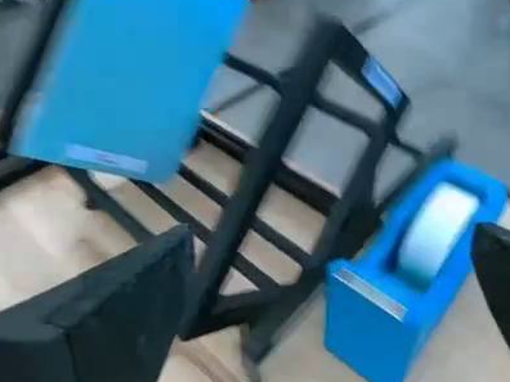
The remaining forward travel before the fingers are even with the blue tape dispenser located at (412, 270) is 8 cm.
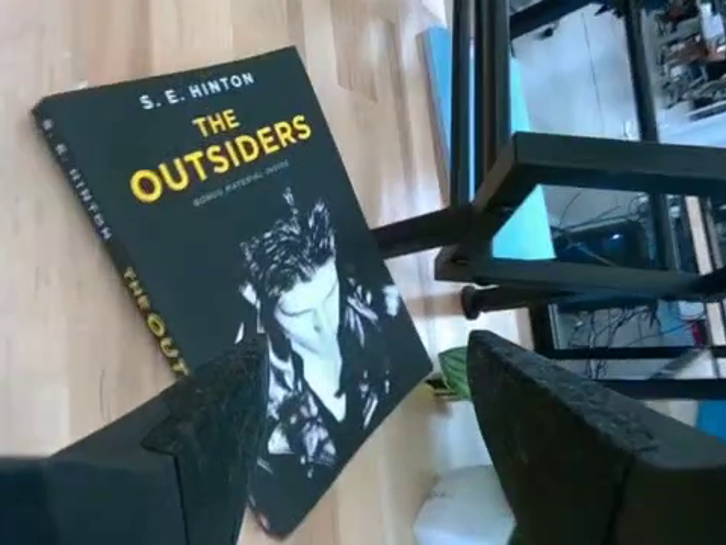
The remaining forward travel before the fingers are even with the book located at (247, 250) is 13 cm.
